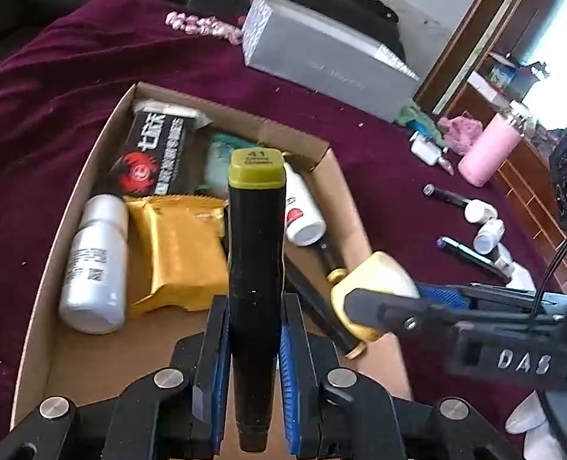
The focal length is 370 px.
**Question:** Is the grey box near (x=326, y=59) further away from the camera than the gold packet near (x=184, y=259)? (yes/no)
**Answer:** yes

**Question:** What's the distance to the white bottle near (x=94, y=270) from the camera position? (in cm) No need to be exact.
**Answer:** approx. 16 centimeters

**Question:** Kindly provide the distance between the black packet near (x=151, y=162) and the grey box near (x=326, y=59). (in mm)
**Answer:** approx. 388 millimeters

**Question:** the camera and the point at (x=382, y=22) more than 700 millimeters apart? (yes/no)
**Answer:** yes

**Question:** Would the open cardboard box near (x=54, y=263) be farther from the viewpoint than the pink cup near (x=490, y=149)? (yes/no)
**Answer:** no

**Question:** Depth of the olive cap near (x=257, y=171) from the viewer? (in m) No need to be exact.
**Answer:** approx. 0.08 meters

